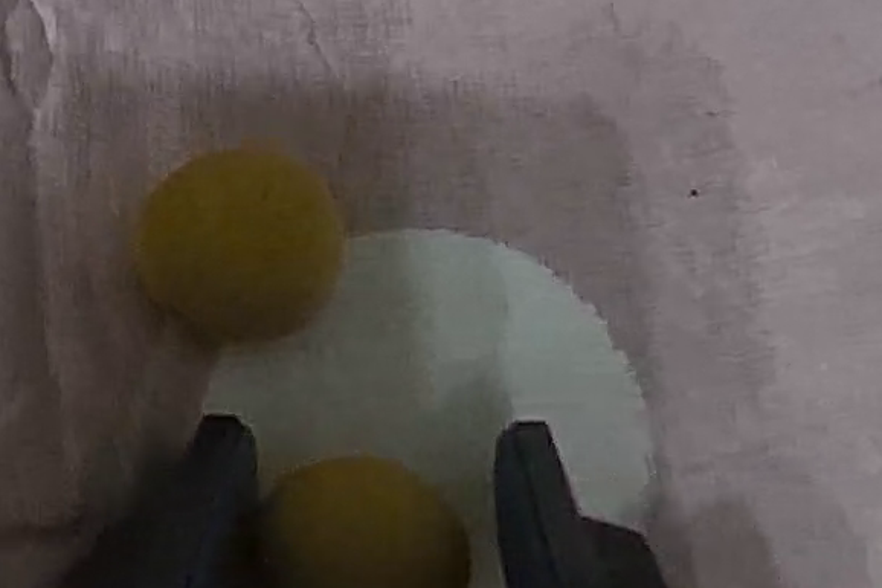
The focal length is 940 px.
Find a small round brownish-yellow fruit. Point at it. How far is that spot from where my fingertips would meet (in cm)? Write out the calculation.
Where the fingertips would meet: pixel (389, 457), depth ≈ 13.1 cm
Small round brownish-yellow fruit: pixel (238, 245), depth ≈ 12.1 cm
Ahead = object depth - fingertip depth = 12.1 - 13.1 = -1.0 cm
Right of the fingertips ≈ -2.0 cm
Down from the fingertips ≈ -3.1 cm
Straight-line distance = √(ahead² + right² + down²) = √((-1.0)² + (-2.0)² + (-3.1)²) = 3.8 cm
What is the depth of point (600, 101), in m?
0.165
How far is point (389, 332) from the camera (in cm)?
14.0
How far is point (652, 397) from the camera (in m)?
0.141
